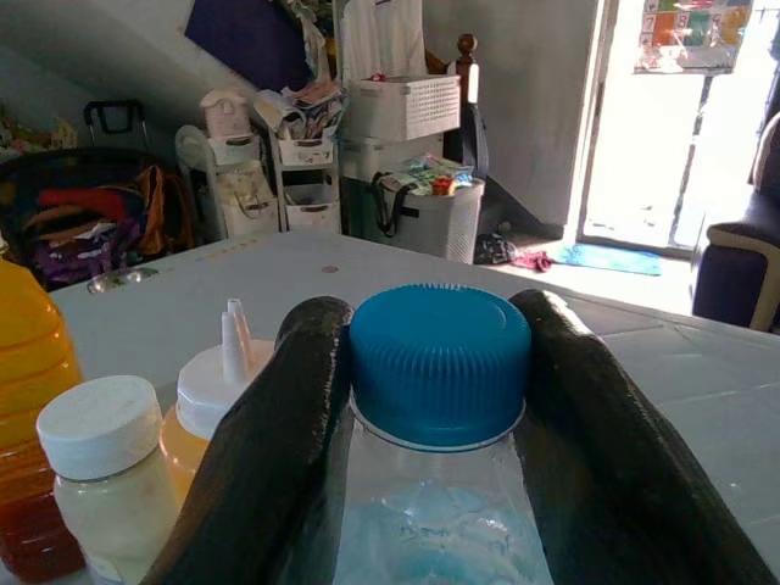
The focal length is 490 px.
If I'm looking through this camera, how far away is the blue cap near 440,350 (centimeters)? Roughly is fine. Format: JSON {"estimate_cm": 7}
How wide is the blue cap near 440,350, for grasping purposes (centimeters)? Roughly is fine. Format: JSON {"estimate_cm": 3}
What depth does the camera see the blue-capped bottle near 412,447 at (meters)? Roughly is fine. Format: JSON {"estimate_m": 0.08}
